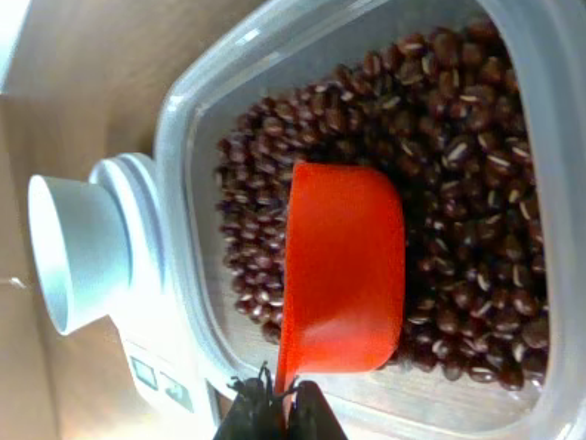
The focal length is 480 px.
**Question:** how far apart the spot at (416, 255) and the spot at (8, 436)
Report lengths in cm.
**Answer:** 119.3

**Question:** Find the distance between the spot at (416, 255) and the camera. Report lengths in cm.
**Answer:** 13.8

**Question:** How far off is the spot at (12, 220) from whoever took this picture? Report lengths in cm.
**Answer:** 104.5

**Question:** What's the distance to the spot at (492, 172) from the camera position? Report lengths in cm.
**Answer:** 11.6

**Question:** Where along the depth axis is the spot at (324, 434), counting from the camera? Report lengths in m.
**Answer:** 0.069

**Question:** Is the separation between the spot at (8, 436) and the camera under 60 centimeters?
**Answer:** No

